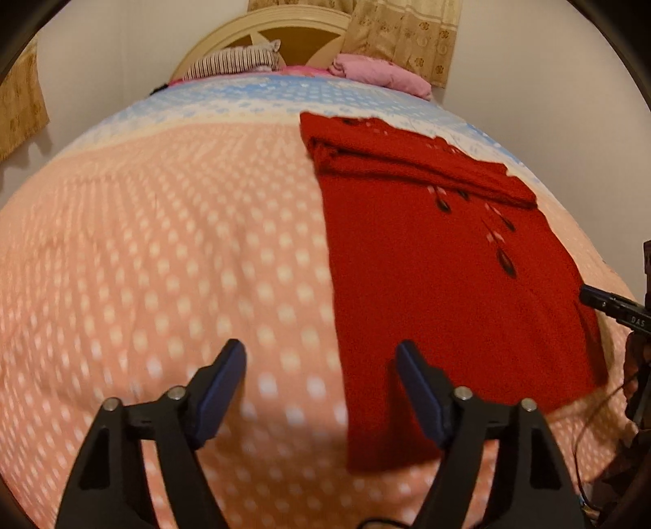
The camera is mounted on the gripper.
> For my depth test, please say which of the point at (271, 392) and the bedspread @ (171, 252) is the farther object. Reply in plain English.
The bedspread @ (171, 252), I'd say.
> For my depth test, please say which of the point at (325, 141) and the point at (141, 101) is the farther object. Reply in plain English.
The point at (141, 101), I'd say.
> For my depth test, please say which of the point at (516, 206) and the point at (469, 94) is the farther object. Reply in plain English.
The point at (469, 94), I'd say.
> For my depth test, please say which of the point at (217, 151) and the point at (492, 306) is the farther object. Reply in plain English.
The point at (217, 151), I'd say.
